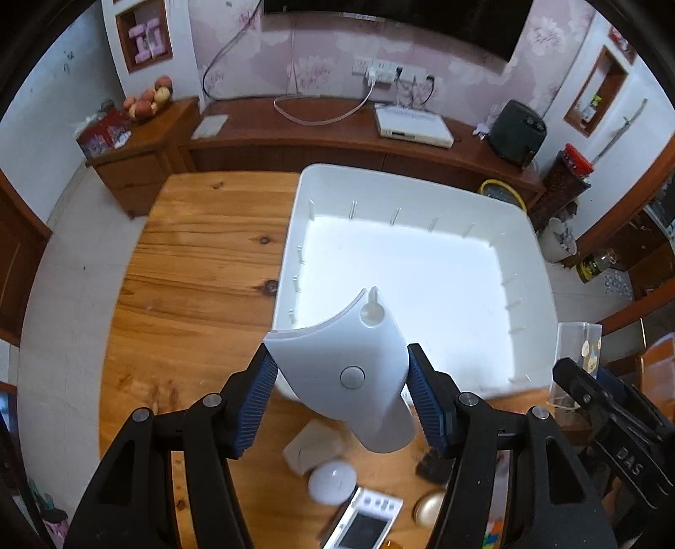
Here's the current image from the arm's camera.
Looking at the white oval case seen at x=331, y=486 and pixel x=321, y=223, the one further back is pixel x=321, y=223.
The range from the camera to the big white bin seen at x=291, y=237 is 232 mm.
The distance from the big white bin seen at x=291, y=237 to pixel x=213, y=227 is 159 mm.
